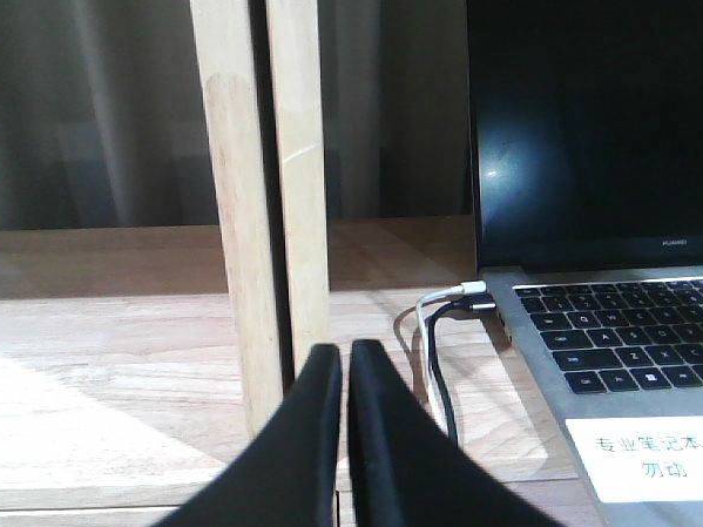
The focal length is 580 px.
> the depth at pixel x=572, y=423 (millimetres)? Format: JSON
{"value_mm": 314}
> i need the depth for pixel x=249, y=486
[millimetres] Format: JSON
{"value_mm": 69}
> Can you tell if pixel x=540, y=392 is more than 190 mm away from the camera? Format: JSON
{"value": true}
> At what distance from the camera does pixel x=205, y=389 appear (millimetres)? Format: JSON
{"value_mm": 356}
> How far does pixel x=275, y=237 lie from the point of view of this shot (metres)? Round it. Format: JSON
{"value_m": 0.24}
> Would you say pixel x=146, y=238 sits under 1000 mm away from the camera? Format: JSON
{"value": true}
